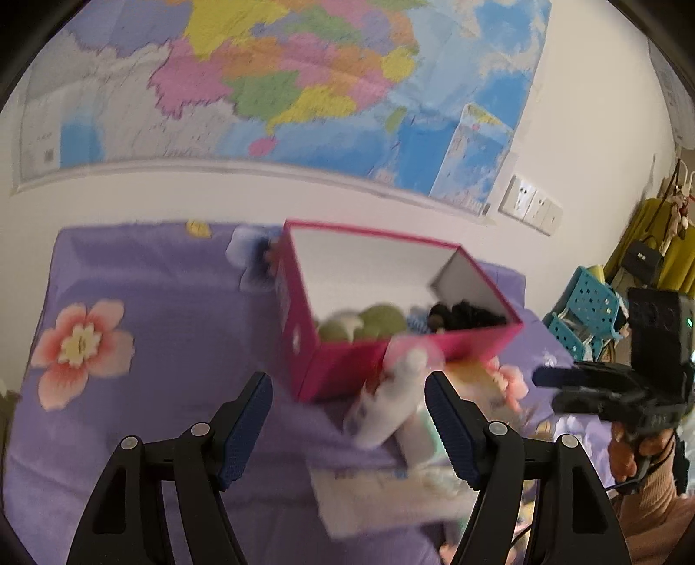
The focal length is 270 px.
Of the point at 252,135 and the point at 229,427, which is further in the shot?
the point at 252,135

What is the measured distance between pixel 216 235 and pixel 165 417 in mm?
246

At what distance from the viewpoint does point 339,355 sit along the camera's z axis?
196mm

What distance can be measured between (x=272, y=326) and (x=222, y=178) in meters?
0.215

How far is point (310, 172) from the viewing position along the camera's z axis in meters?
0.341

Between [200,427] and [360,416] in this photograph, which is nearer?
[200,427]

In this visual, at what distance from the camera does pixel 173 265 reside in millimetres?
312

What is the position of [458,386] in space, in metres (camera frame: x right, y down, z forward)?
(0.107, 0.080, 0.235)

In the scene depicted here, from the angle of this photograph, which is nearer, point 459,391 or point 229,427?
point 229,427

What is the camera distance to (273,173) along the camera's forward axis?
327 millimetres

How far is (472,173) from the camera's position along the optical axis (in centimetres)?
39.5

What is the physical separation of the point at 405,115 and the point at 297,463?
1.436 feet

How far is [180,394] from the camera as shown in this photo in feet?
0.658

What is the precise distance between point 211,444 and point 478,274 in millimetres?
399

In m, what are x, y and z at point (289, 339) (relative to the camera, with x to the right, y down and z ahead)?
(-0.060, 0.036, 0.263)

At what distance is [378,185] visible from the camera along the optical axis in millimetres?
379

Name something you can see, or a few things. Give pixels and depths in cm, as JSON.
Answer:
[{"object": "purple floral cloth", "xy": [143, 300], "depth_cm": 26.4}]

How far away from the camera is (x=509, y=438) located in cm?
6.3
